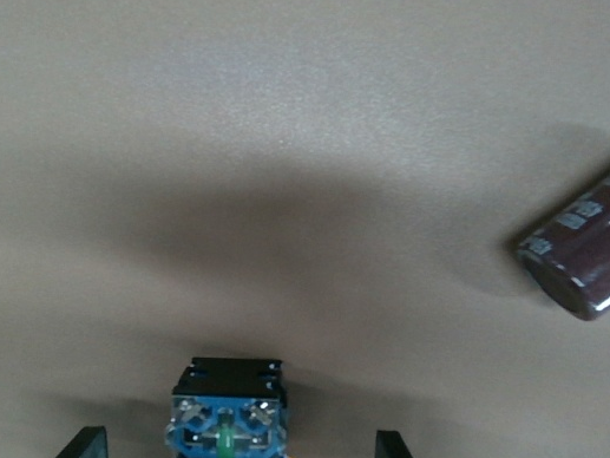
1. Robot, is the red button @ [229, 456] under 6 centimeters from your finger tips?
yes
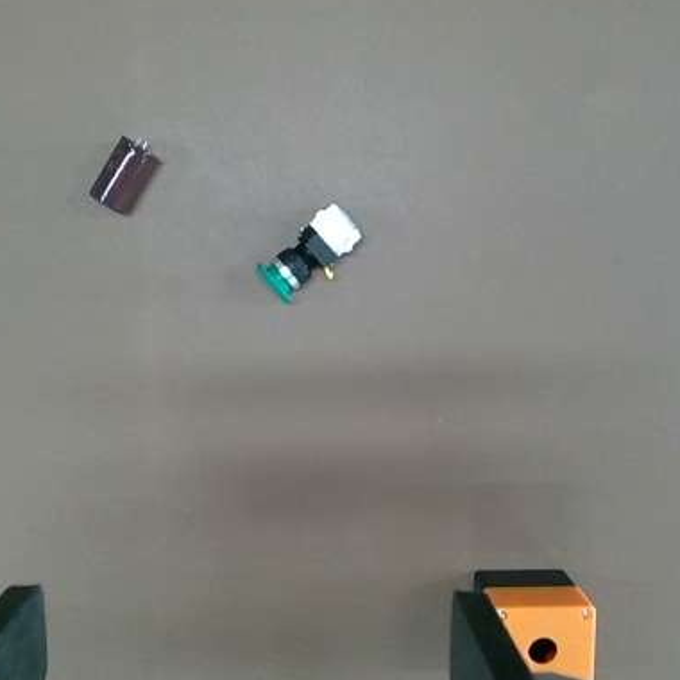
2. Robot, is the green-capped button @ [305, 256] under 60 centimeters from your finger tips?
yes
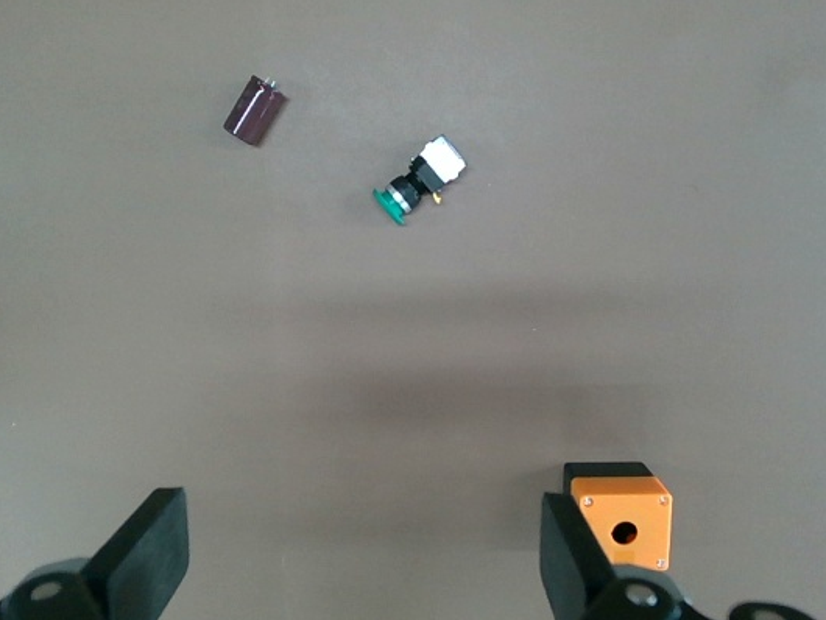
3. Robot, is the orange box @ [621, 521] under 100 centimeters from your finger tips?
yes
